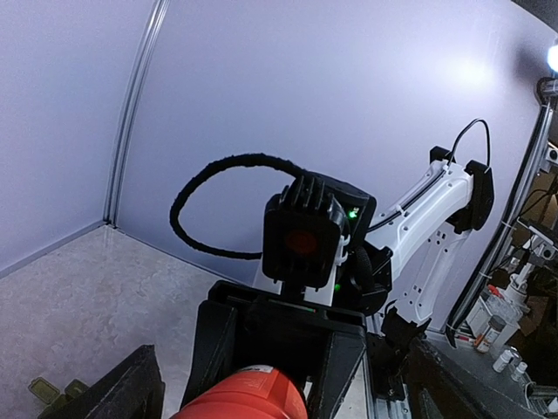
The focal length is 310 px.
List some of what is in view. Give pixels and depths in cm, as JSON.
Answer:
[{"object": "containers", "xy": [52, 390], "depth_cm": 26.9}]

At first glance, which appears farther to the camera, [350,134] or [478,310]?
[478,310]

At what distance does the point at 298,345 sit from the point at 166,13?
0.82 metres

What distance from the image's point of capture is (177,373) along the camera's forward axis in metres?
0.41

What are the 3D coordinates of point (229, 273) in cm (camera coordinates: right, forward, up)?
(-12.7, 76.3, -16.1)

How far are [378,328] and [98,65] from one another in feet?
2.99

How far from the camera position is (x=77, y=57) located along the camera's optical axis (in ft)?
1.55

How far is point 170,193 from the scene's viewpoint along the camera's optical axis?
2.528 ft

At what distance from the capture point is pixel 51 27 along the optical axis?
37.4cm

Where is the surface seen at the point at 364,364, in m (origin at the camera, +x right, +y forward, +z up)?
(0.175, 0.565, -0.317)

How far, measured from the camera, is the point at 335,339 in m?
0.15

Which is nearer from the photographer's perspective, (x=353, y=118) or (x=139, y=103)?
(x=353, y=118)

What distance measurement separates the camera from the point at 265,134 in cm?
69.4

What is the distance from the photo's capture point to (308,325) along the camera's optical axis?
163 mm

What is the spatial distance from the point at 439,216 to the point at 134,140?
0.74 m

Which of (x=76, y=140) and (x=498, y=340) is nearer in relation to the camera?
(x=76, y=140)

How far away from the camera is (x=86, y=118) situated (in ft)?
1.91

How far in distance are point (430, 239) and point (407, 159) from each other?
246 mm
